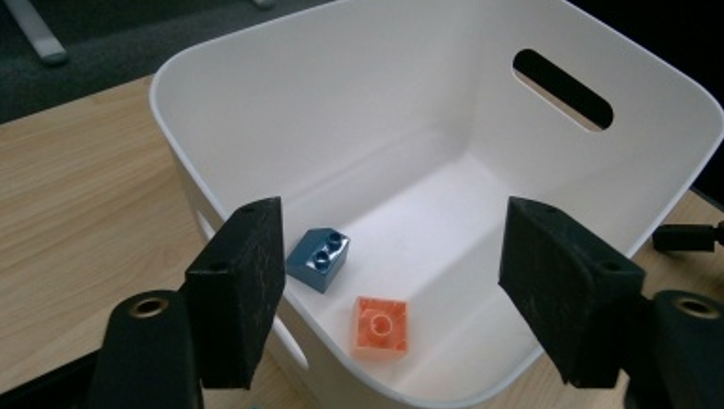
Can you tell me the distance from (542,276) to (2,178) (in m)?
0.36

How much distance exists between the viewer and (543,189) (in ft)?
1.10

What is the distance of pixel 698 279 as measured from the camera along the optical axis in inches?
13.61

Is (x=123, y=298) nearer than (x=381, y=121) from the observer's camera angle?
Yes

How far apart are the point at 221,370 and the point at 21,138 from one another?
0.34 metres

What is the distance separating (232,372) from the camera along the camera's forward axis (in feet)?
0.23

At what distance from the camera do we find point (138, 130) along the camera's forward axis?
33.1 cm

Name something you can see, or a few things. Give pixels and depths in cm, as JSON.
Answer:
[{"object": "blue brick", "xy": [319, 259], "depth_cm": 25.9}, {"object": "orange brick", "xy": [379, 325], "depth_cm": 25.5}]

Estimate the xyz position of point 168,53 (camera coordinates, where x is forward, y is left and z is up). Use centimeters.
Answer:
(133.8, 64.0, 49.9)

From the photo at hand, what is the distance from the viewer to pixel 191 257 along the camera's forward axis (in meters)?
0.28

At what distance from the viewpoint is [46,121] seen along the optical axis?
320 millimetres

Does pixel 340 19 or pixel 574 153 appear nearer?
pixel 340 19

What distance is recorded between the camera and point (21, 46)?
124.0 cm

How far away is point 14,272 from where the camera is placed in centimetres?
25.1

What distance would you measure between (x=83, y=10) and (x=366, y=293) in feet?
5.40

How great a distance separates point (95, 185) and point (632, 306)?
1.092 feet

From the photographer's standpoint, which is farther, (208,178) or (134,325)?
(208,178)

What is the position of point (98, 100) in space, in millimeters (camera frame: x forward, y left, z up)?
(342, 224, 88)
